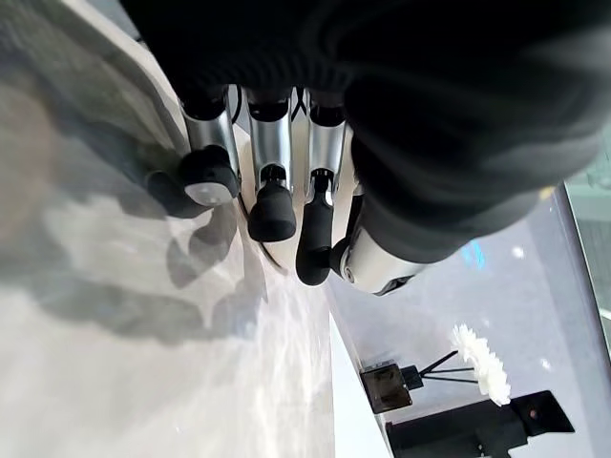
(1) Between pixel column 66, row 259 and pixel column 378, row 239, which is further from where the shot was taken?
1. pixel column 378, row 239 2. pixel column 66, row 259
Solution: 1
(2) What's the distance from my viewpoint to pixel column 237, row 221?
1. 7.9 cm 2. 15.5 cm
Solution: 2
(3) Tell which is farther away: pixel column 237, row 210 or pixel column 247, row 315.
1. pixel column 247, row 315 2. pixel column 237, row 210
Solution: 2
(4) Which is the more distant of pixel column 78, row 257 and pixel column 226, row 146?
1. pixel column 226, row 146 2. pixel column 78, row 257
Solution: 1
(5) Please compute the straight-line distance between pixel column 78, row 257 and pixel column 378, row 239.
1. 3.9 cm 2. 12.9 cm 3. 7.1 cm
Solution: 3
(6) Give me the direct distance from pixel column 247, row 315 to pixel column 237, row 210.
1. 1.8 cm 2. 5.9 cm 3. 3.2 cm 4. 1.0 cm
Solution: 2
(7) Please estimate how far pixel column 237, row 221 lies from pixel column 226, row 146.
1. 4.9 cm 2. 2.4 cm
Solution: 1
